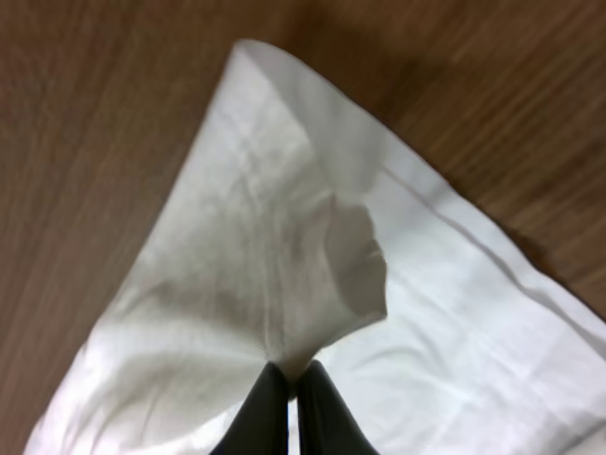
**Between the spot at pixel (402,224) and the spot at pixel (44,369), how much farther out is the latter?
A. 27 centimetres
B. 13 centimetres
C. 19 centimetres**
B

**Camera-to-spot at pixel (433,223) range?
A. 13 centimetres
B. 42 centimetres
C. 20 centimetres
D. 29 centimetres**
A

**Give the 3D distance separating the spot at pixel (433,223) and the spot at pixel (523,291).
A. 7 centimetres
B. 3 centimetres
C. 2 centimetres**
B

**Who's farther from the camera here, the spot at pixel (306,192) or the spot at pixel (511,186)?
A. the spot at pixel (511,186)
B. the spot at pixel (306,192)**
B

